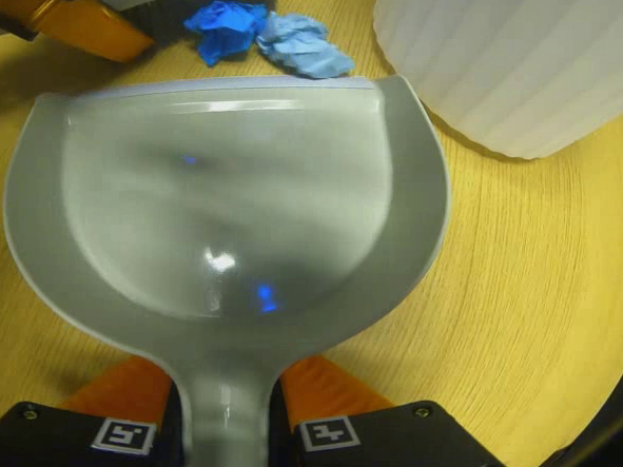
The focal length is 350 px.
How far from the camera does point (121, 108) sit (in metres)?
0.144

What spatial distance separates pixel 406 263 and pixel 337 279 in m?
0.034

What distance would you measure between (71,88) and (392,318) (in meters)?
0.244

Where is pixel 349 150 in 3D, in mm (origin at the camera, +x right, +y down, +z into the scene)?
(20, -47, 166)

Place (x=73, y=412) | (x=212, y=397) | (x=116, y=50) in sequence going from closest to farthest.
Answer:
(x=73, y=412) < (x=212, y=397) < (x=116, y=50)

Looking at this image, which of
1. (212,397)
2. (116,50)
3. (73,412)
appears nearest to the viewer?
(73,412)

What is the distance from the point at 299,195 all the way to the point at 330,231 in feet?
0.079

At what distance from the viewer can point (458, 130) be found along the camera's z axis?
7.35 inches

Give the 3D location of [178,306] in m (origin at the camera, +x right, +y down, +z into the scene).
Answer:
(-0.057, 0.038, 0.139)

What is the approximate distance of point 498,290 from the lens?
17.3 centimetres

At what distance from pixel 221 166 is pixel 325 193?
0.052m

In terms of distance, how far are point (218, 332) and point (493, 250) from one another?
155 millimetres

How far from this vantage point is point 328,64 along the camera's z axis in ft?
0.565

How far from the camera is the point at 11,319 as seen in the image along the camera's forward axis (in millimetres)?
124

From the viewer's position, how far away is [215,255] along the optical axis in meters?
0.147

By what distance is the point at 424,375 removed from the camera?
6.18 inches

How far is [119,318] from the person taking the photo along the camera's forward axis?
0.114 m

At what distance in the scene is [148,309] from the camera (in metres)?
0.134

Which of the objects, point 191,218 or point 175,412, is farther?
point 191,218

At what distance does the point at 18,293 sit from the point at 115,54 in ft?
0.544

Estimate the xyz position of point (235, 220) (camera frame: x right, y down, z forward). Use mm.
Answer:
(-35, -6, 151)

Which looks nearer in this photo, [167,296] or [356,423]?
[356,423]
